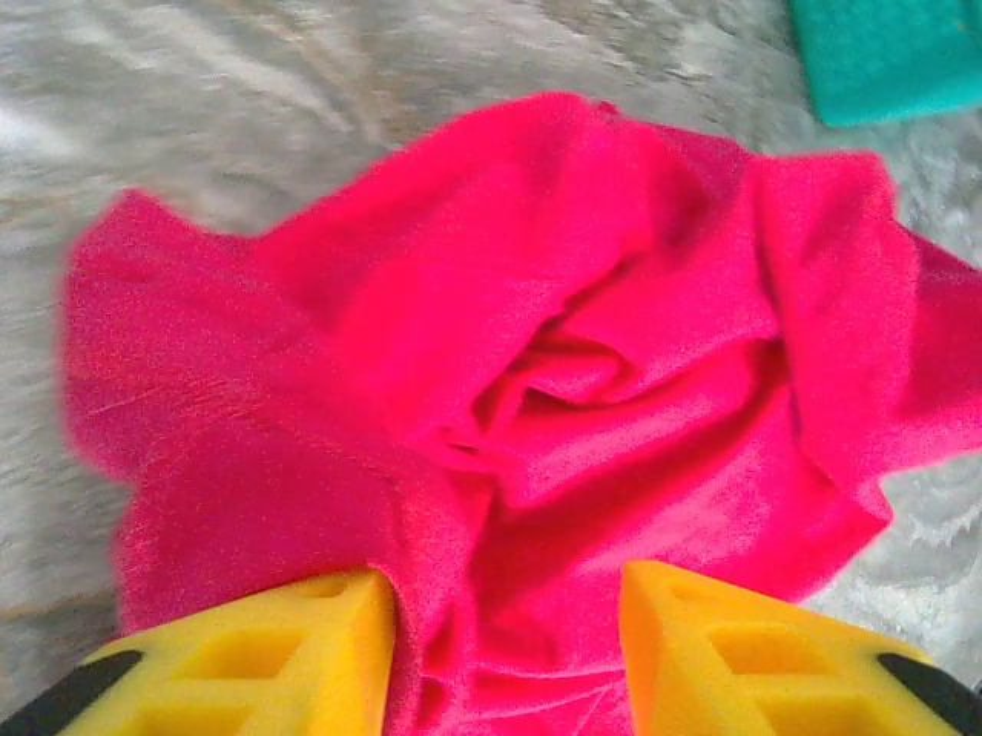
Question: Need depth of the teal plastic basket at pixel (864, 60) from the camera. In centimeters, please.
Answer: 33.6 centimetres

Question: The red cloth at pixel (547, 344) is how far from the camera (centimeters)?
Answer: 19.0 centimetres

